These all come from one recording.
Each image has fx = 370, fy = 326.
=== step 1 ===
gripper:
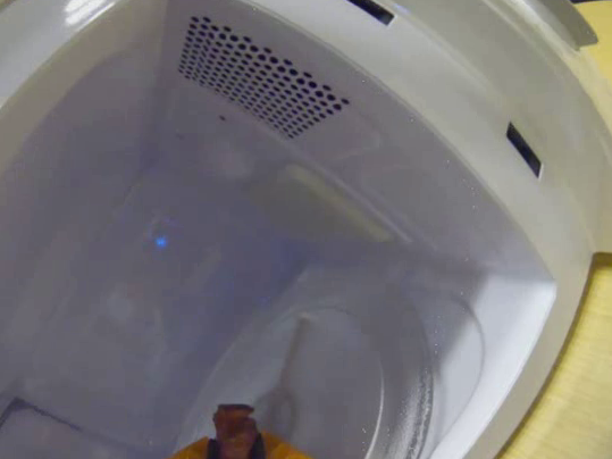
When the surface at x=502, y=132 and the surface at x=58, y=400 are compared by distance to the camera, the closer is the surface at x=502, y=132.
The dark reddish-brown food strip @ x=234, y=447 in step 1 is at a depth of 0.103 metres.
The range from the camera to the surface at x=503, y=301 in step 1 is 0.151 metres.
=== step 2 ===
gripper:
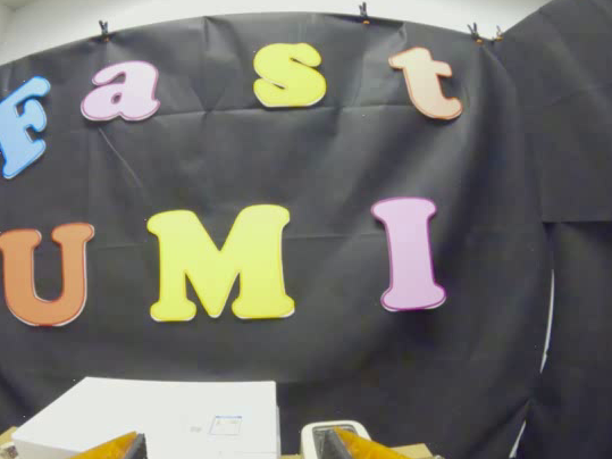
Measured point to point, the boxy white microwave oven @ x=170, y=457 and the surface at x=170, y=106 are 0.927 metres apart.
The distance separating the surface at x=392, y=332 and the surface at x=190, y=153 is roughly 0.718 metres.
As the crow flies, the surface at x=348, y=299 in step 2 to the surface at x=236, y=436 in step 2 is 0.496 metres.
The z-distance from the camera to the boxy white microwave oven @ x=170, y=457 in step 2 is 0.352 metres.
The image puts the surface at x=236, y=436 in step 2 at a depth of 0.416 metres.
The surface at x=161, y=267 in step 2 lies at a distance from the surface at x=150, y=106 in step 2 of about 0.512 metres.
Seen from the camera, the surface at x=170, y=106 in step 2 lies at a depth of 0.898 metres.
